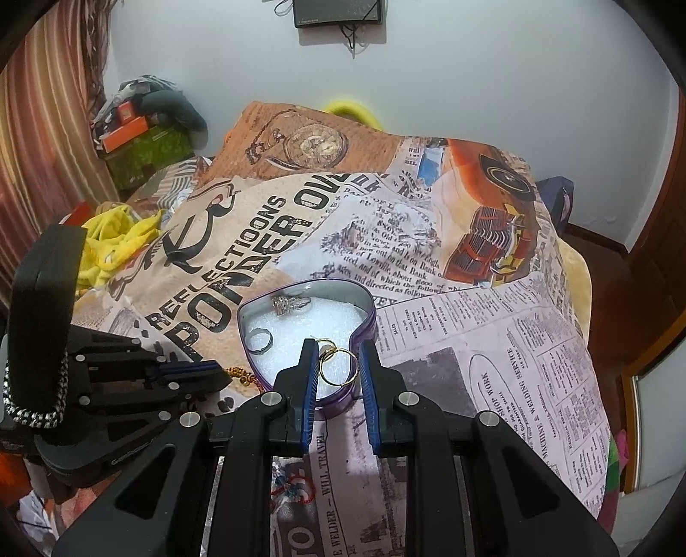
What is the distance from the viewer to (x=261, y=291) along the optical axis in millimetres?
219

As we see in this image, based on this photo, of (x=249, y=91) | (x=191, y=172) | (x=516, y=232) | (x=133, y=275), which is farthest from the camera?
(x=249, y=91)

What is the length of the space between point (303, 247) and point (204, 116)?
1.618 m

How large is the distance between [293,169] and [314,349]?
42.9cm

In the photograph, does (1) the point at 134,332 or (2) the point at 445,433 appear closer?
(2) the point at 445,433

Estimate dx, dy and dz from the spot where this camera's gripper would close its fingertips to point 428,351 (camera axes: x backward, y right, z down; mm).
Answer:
(-55, 69, 14)

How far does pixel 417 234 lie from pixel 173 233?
281mm

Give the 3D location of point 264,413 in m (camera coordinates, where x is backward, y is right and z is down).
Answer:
(-0.071, -0.021, 0.039)

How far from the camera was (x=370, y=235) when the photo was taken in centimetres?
26.2

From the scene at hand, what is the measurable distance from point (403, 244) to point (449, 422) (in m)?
0.204

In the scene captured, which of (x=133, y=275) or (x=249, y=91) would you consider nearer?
(x=133, y=275)

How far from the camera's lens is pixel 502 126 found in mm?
925

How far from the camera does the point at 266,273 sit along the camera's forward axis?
8.87 inches

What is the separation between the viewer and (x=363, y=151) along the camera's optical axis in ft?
1.625

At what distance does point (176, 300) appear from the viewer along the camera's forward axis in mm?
218

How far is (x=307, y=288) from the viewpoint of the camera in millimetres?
206

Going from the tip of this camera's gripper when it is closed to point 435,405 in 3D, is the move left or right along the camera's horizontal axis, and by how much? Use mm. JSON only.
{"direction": "right", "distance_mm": 31}

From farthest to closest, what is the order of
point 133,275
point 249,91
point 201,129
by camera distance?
point 201,129 → point 249,91 → point 133,275

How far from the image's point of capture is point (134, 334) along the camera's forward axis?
6.74 inches

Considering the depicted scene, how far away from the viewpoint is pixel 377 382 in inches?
3.46

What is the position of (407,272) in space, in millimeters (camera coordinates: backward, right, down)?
(-250, 70, -11)

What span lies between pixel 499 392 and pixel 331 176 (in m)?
0.301

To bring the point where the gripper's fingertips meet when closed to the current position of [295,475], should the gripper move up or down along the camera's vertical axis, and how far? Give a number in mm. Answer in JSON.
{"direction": "down", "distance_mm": 78}

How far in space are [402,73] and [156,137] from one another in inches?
53.59

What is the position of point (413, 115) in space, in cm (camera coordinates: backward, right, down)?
(-105.0, 37.9, -80.8)

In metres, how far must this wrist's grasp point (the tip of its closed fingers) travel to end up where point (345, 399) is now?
0.042

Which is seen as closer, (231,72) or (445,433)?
(445,433)
